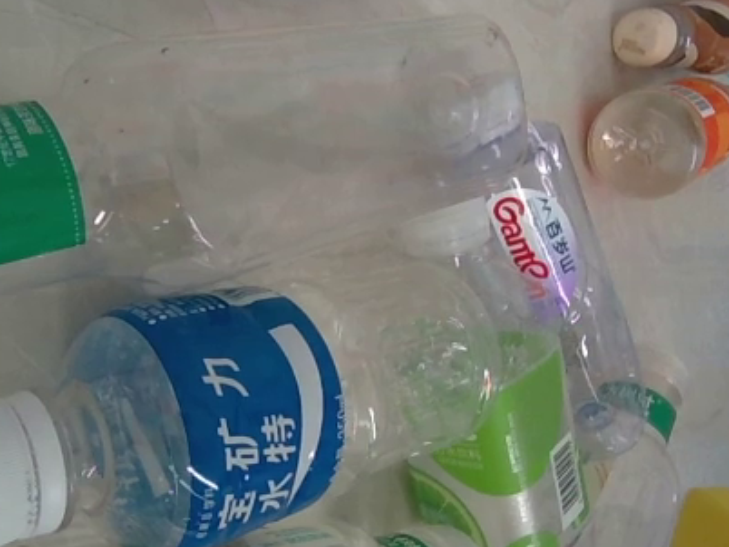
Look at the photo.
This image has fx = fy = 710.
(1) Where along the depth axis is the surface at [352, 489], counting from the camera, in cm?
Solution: Depth: 27.6 cm.
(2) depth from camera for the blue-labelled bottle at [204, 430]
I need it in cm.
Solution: The camera is 15.2 cm from the blue-labelled bottle at [204, 430].
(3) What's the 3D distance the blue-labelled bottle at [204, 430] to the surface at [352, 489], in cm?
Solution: About 13.7 cm apart.
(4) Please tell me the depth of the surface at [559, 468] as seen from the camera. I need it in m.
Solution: 0.274 m from the camera.
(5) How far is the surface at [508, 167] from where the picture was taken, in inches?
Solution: The depth is 9.6 in.
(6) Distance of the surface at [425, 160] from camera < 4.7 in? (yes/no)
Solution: No.
